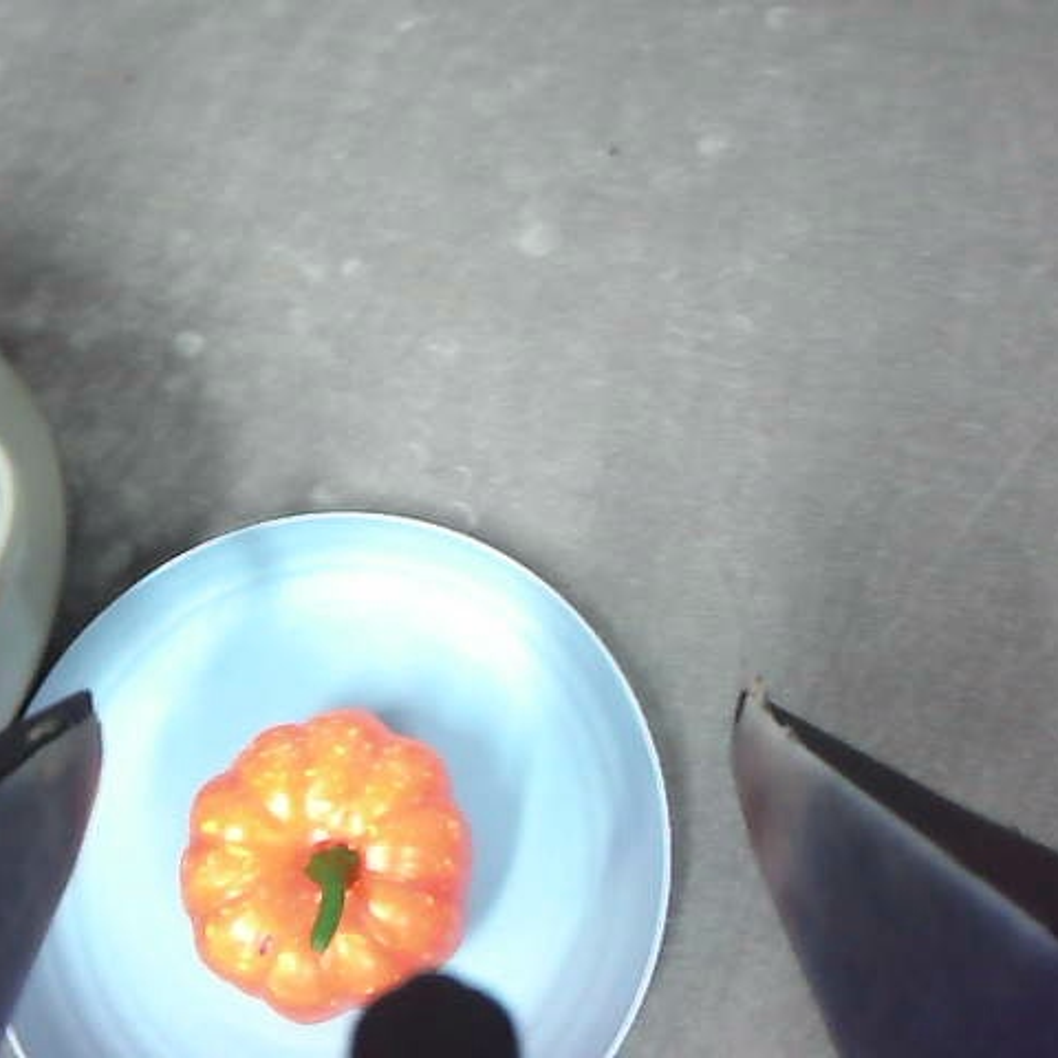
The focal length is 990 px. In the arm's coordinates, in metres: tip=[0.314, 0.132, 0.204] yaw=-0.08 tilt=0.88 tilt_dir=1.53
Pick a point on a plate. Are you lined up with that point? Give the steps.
Plate: pixel (578, 752)
Spot straight below the gripper: (440, 915)
Gap right in the image ≈ 0.043 m
Gap up in the image ≈ 0.047 m
Image right, in the arm's axes = (cos(yaw), sin(yaw)) = (cos(-0.08), sin(-0.08)) = (0.997, -0.080)
Image up, in the arm's axes = (-sin(yaw), cos(yaw)) = (0.080, 0.997)
Move = gap right · image right + gap up · image up = 0.043 · (0.997, -0.080) + 0.047 · (0.080, 0.997) = (0.047, 0.043) m
Target = tip + move = (0.314, 0.132) + (0.047, 0.043) = (0.361, 0.175) m
Distance to move = √(0.047² + 0.043²) = 0.064 m
Lined up (within 0.02 m)? 0.064 ≥ 0.02, so no
